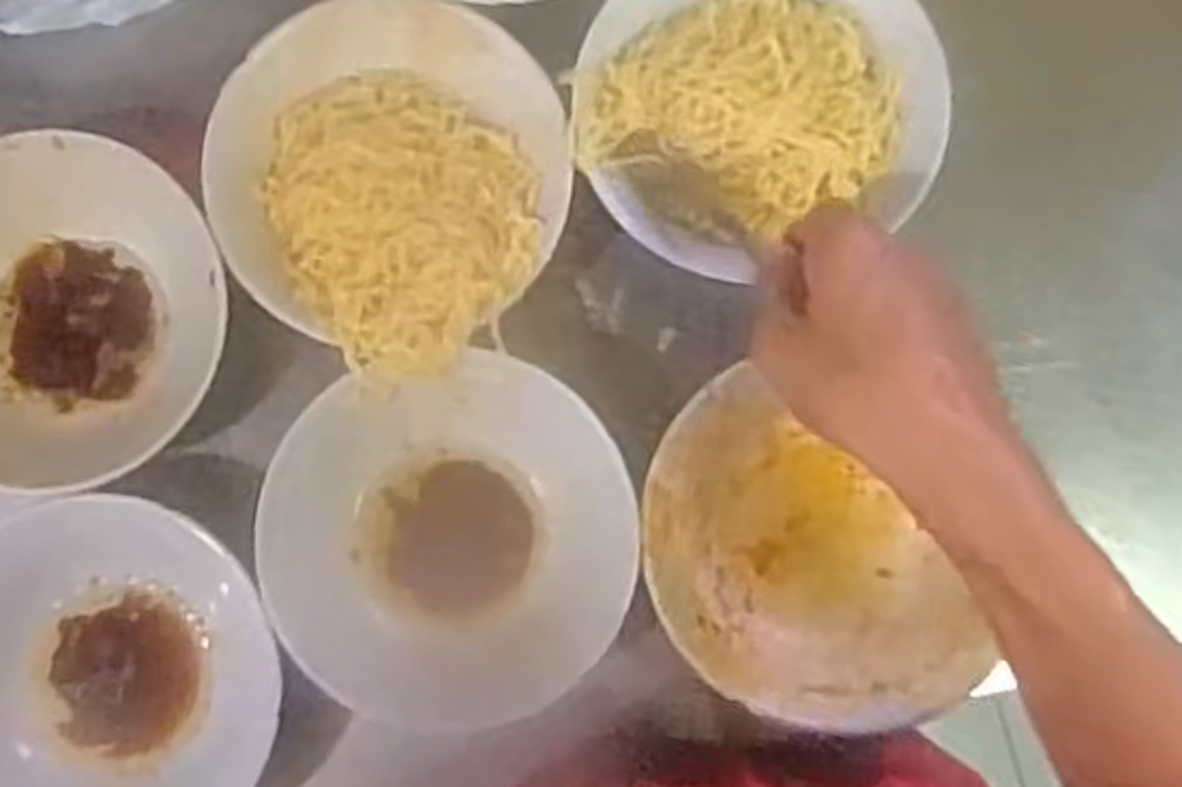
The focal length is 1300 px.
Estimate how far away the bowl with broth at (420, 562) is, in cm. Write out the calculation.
Opposite edges: (465, 350), (465, 736)
Physical size ≈ 16.9 cm
Apparent size = 736 - 350 = 386 px
Distance from the camera = focal length × physical size / apparent size = 1300 × 16.9 / 386 = 56.9 cm
